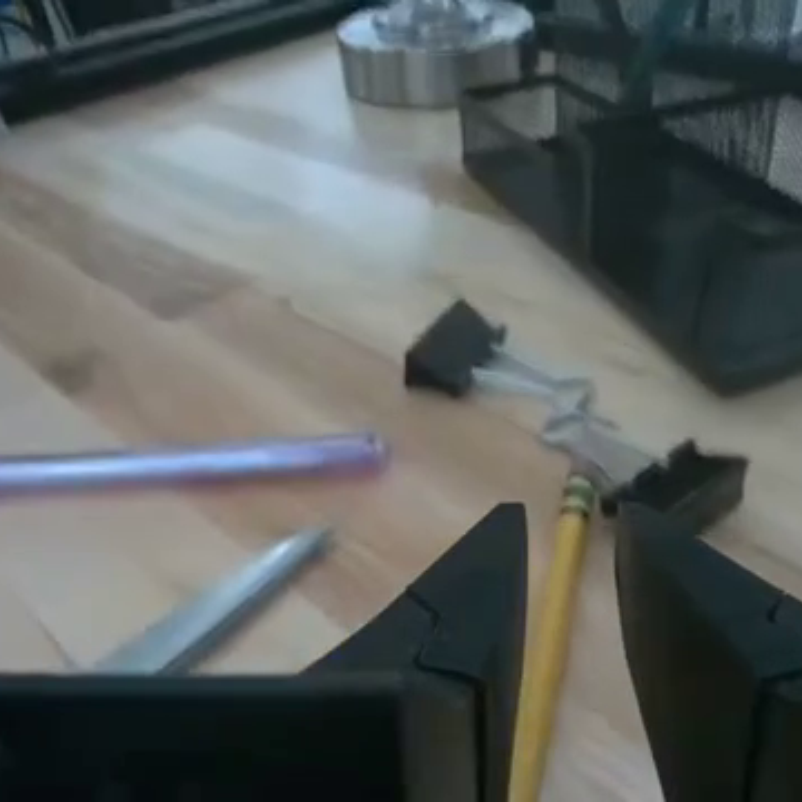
Question: Would you agree or disagree with calling it a mistake to say the purple pen at column 335, row 453 is right of the gripper from the camera's view?
Answer: Agree.

Question: In a swap of the yellow pencil at column 542, row 669 and the purple pen at column 335, row 453, is the purple pen at column 335, row 453's trip across the image toward the left or right?
Answer: Right.

